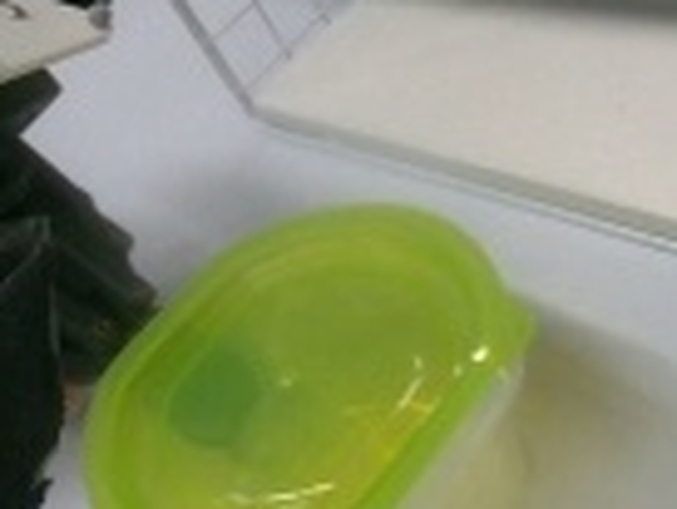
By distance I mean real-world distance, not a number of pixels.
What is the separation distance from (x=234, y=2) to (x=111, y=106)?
3.35 inches

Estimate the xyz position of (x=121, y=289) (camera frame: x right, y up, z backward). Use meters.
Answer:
(-0.064, -0.010, -0.318)

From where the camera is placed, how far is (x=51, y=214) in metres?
0.322

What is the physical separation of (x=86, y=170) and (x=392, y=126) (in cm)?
17.7

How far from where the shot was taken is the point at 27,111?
0.295 metres

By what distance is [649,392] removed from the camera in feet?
0.891

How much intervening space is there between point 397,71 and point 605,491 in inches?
7.92

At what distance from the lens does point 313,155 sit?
42.0 centimetres

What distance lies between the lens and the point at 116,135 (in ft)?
1.669

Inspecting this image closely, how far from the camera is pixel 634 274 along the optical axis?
301 millimetres

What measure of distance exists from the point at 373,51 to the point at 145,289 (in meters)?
0.153

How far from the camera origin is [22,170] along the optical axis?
1.038 feet

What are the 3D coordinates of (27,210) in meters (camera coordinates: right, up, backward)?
(-0.091, 0.013, -0.316)

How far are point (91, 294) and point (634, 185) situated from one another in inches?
6.31

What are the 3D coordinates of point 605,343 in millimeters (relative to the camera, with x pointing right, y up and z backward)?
(72, -24, -289)

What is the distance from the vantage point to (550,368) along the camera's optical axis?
0.957 feet

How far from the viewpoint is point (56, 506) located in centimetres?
34.2
